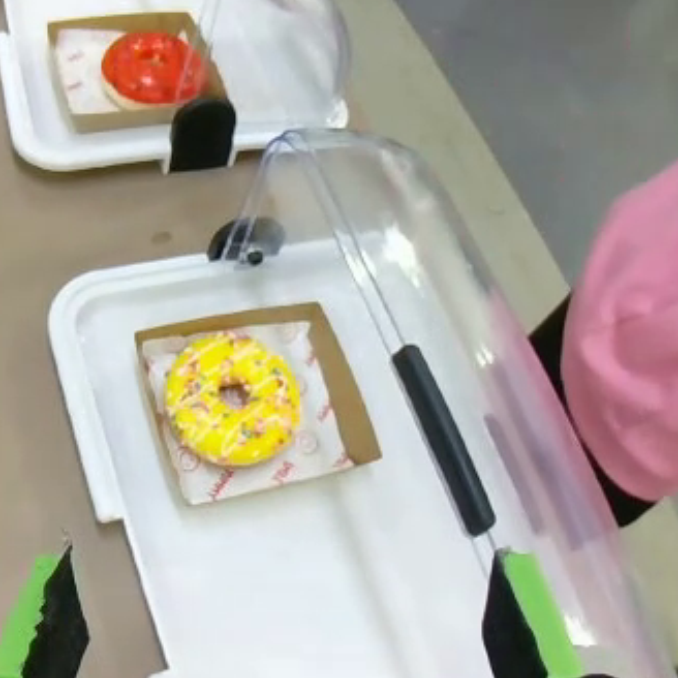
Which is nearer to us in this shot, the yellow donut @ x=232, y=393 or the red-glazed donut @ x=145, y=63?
The yellow donut is nearer the lens.
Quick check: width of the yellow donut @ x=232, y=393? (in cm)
Around 9.0 cm across.
